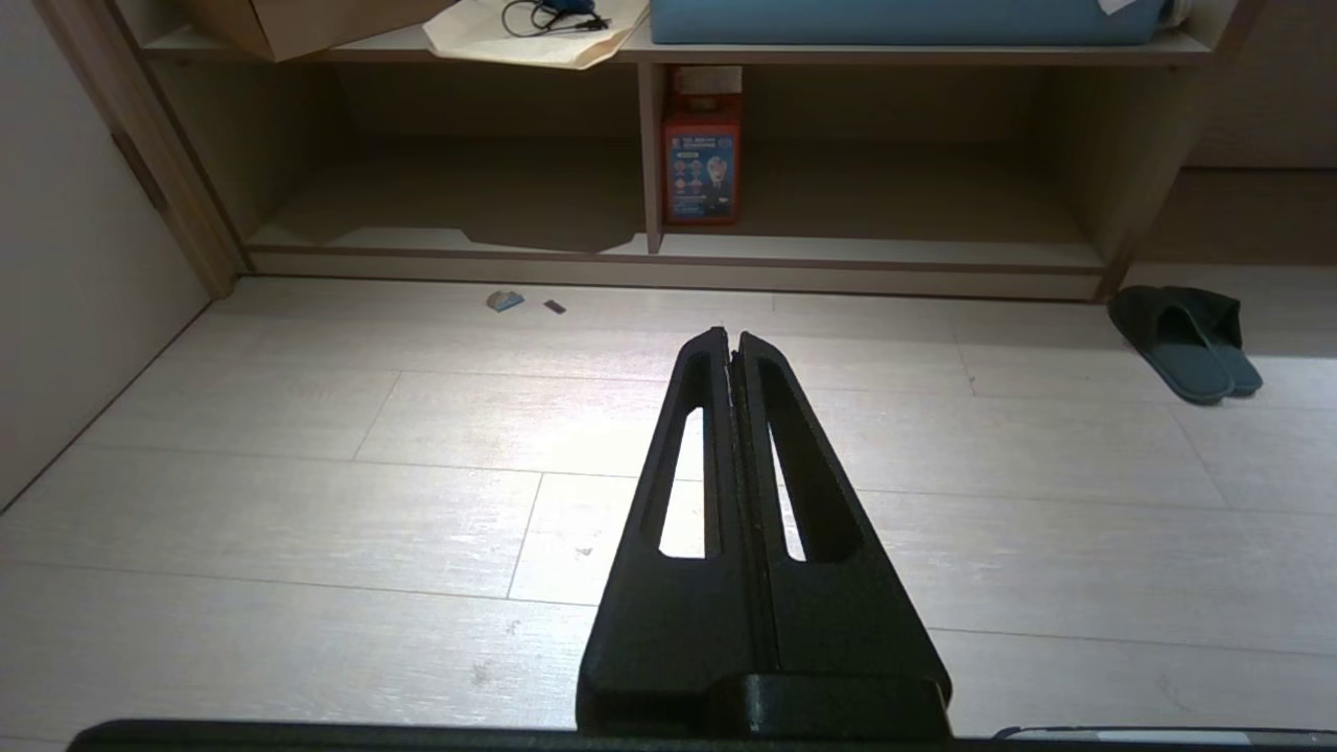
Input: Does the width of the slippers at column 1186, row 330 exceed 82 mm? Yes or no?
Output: Yes
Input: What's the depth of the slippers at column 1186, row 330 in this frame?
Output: 1101 mm
